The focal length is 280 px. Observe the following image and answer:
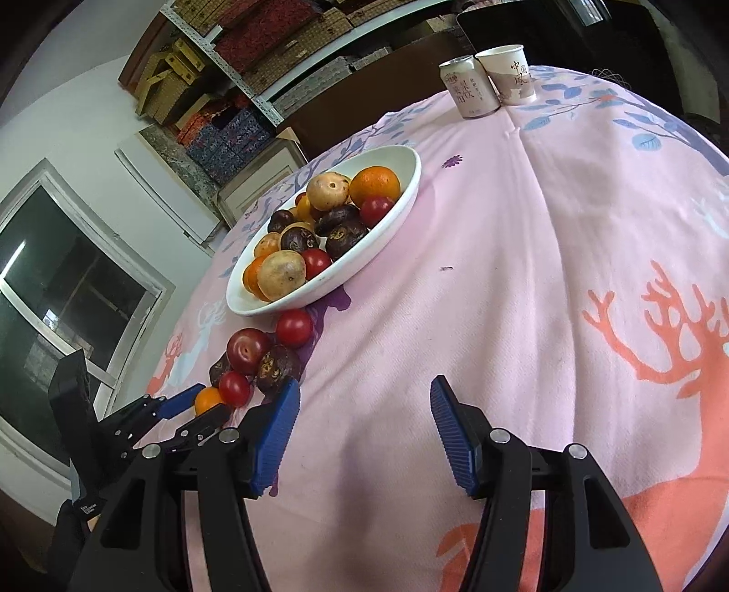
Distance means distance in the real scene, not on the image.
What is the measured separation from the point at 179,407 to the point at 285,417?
197 mm

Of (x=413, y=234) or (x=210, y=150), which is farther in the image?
(x=210, y=150)

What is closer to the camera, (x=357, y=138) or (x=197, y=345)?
(x=197, y=345)

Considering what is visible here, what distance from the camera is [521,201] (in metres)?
0.172

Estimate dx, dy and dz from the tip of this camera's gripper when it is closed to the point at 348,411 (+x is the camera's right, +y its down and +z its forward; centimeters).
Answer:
(-1.2, 2.3, 3.0)

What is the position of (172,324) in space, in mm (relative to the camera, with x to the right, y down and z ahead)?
(-966, 67, 1155)

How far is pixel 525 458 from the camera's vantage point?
0.063 metres

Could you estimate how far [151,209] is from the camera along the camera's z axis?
1086mm

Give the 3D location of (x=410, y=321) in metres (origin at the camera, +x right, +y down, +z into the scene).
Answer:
(0.027, 0.007, 0.170)

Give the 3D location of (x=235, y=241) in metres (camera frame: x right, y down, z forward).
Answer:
(-0.293, -0.155, 0.565)

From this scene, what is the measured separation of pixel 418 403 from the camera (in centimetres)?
13.7

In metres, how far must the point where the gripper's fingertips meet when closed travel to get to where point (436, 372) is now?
0.038

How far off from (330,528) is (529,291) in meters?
0.166

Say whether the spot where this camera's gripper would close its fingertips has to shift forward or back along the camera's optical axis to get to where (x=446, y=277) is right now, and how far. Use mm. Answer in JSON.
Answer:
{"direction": "forward", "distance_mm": 45}

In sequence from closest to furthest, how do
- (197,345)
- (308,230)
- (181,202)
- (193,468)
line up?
(193,468) → (308,230) → (197,345) → (181,202)

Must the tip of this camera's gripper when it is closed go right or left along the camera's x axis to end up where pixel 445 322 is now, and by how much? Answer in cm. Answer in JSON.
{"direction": "right", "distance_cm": 4.4}

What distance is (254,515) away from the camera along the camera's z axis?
5.60 inches

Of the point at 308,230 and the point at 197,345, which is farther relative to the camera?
the point at 197,345

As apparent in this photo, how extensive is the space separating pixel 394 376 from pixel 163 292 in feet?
4.885

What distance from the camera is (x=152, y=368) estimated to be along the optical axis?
3.353 ft

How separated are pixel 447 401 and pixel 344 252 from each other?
0.155 m

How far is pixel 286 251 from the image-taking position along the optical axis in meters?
0.205

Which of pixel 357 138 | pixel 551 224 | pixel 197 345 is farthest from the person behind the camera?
pixel 357 138

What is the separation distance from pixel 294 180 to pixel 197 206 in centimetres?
114.0

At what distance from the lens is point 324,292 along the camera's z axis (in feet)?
0.683

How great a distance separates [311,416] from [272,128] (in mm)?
1435

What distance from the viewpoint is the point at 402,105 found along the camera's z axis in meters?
0.899
